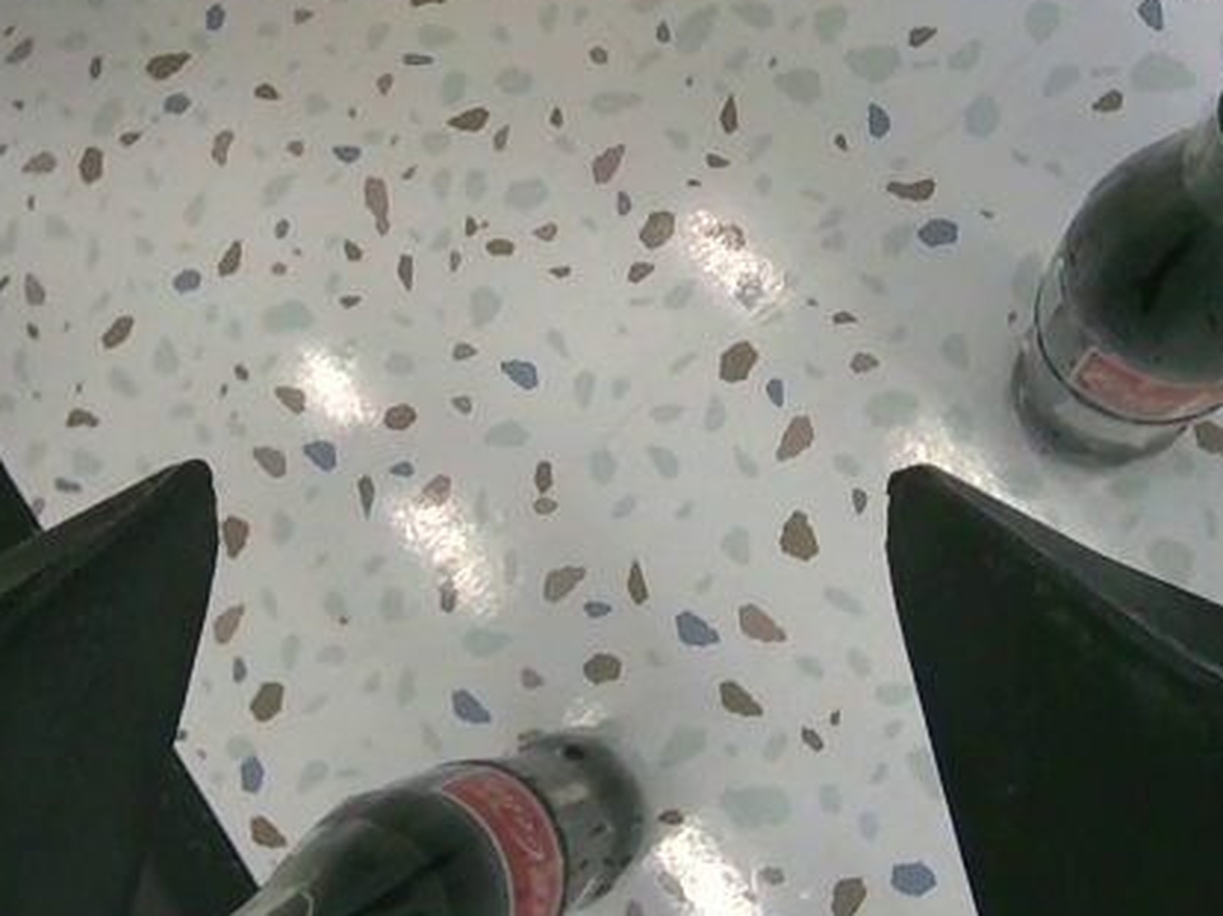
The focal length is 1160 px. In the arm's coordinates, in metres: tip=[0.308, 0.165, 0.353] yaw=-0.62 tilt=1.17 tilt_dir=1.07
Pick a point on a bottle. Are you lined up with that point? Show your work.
Bottle: at (1195, 266)
Spot straight below the gripper: (793, 618)
Offset right in the image ~ 0.111 m
Offset up in the image ~ 0.062 m
Image right, in the arm's axes = (cos(yaw), sin(yaw)) = (cos(-0.62), sin(-0.62)) = (0.814, -0.581)
Image up, in the arm's axes = (-sin(yaw), cos(yaw)) = (0.581, 0.814)
Move = offset right * image right + offset up * image up = 0.111 * (0.814, -0.581) + 0.062 * (0.581, 0.814) = (0.126, -0.014) m
New position = tip + move = (0.308, 0.165) + (0.126, -0.014) = (0.434, 0.151) m
Length of the move = sqrt(0.126**2 + (-0.014)**2) = 0.127 m
Lined up (within 0.02 m)? 0.127 >= 0.02, so no
